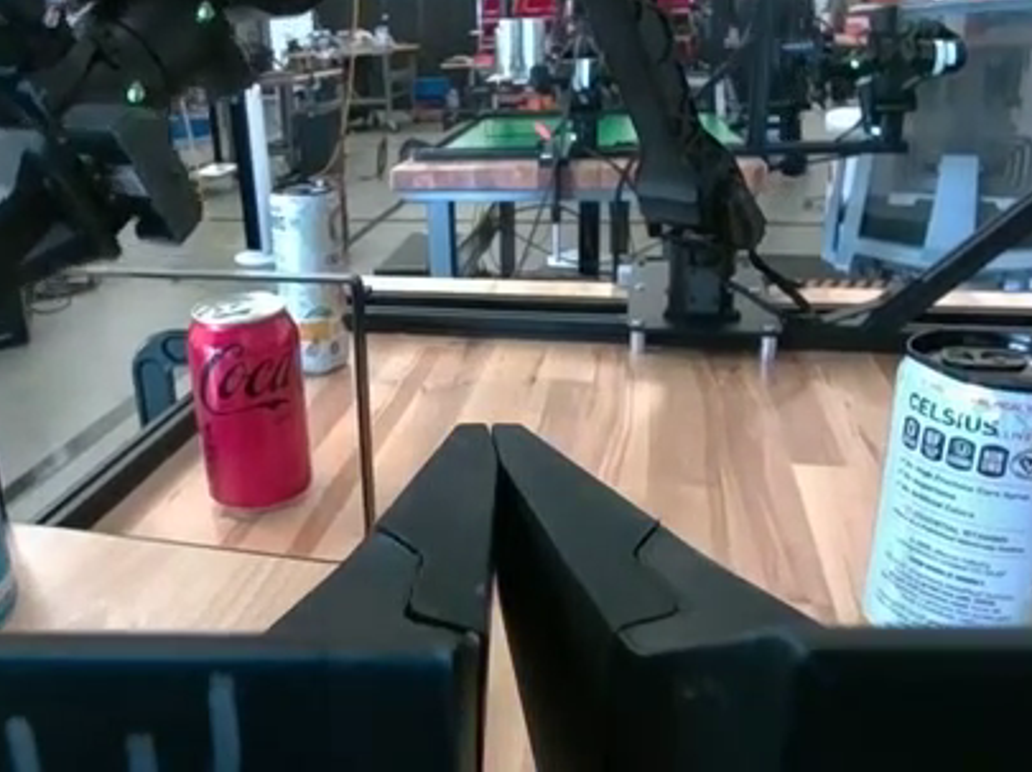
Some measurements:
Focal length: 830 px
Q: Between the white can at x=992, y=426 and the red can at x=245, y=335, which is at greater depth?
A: The red can.
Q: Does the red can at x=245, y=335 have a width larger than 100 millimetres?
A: Nope.
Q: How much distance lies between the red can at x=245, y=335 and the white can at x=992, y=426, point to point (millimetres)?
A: Approx. 349 millimetres.
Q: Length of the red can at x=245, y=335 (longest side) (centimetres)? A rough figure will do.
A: Approx. 13 centimetres.
